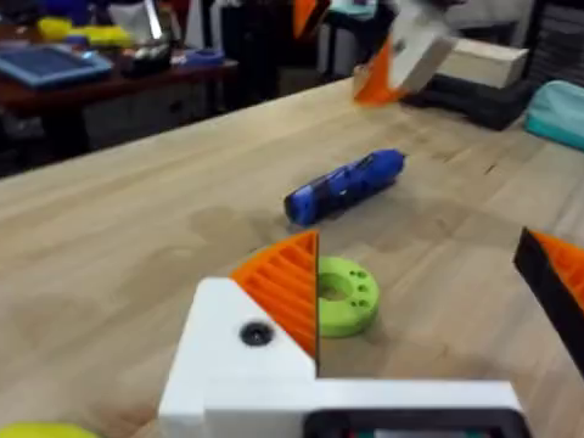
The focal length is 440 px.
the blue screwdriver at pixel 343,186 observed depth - 20.7in
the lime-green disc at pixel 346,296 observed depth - 16.1in
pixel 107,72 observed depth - 52.2in
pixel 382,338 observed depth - 14.8in
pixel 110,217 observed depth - 20.0in
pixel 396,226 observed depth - 20.5in
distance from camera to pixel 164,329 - 14.7in
